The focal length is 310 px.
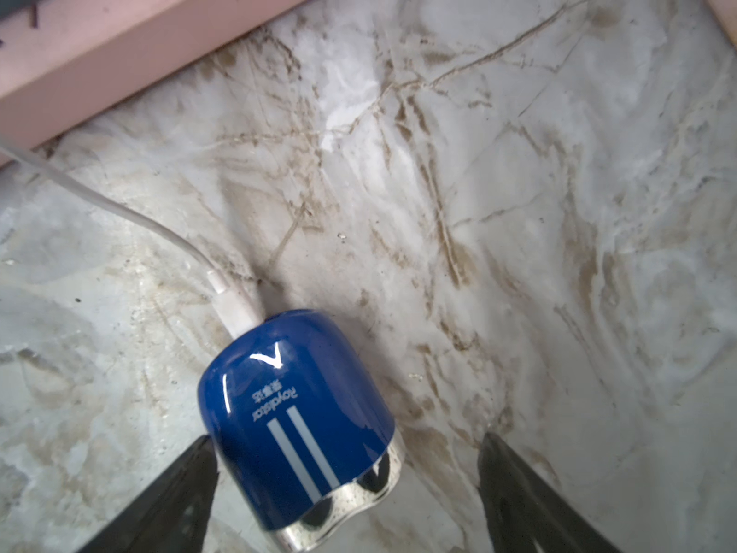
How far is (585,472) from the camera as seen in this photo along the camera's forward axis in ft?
0.493

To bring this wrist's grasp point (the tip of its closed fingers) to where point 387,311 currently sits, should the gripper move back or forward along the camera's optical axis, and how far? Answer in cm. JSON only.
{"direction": "forward", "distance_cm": 3.7}

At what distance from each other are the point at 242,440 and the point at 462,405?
0.093 metres

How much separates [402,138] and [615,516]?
189 mm

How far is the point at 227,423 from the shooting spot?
0.090 m

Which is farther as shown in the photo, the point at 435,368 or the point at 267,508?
the point at 435,368

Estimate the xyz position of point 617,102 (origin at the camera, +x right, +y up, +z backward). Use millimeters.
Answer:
(111, 73, -146)

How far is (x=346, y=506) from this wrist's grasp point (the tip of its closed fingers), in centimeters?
1.9

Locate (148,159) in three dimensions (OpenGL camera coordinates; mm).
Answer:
(-86, 43, -114)

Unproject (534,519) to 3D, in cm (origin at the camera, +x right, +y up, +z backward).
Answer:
(3.6, -5.0, -7.2)

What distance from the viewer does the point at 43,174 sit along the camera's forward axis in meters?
0.108

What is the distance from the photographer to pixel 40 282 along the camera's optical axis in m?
0.109

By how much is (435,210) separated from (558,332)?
7.6cm

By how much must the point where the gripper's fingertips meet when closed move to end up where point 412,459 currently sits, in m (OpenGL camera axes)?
(0.024, -0.024, -0.041)

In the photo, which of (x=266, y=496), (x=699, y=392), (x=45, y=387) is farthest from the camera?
(x=699, y=392)

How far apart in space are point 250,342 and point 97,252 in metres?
0.075

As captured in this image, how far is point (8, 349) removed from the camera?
0.355 feet

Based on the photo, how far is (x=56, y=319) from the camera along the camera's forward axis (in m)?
0.111

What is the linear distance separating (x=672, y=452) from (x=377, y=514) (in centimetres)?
14.3

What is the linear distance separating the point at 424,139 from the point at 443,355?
0.284ft

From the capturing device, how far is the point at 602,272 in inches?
5.84

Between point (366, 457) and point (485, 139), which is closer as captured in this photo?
point (366, 457)

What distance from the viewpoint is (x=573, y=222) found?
0.145 meters

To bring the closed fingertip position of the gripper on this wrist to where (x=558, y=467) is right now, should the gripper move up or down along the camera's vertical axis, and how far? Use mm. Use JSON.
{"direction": "down", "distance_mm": 31}

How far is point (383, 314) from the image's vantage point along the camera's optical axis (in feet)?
0.432

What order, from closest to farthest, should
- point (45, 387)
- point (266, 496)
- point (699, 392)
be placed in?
point (266, 496) < point (45, 387) < point (699, 392)

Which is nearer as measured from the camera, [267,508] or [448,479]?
[267,508]
